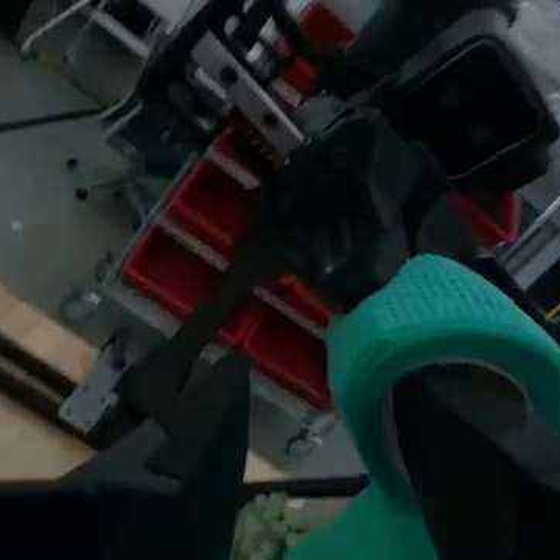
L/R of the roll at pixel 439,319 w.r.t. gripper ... right
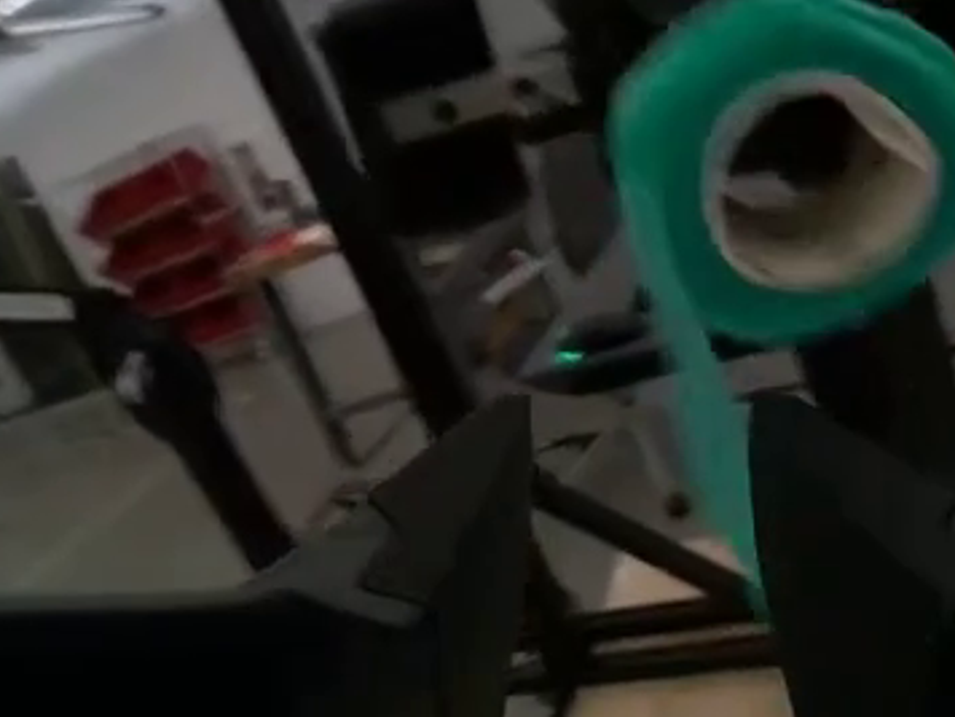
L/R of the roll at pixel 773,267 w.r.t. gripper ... right
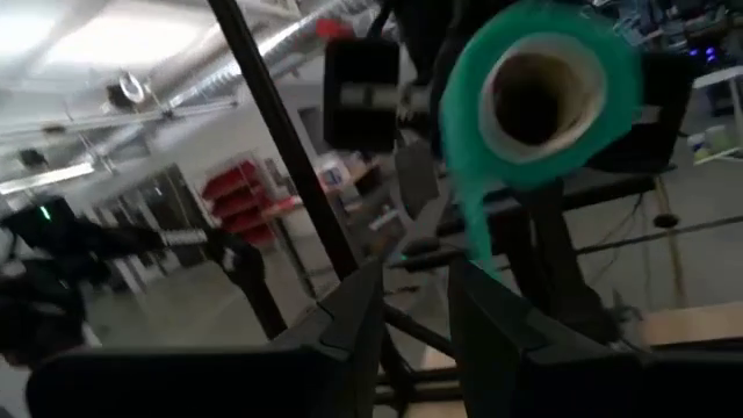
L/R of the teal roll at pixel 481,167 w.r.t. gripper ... right
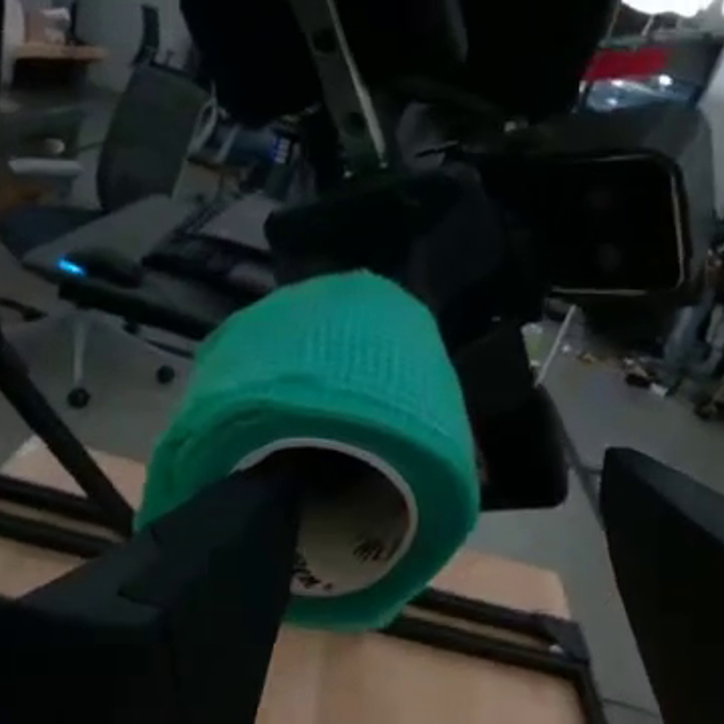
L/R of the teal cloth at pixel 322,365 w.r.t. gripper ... left
